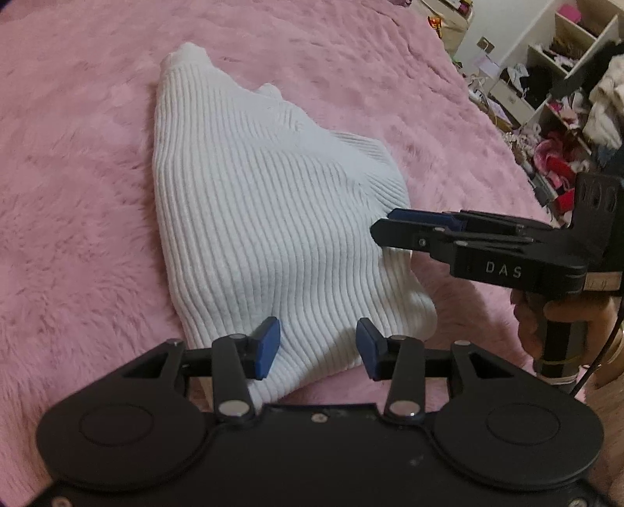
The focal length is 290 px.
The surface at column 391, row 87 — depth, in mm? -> 488 mm
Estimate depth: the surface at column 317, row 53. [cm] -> 44.8 cm
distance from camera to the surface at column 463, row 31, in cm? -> 123.0 cm
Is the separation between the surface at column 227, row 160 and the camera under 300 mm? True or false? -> True
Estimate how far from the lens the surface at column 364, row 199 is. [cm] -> 18.4 cm
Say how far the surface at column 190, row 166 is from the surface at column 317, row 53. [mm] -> 452 mm
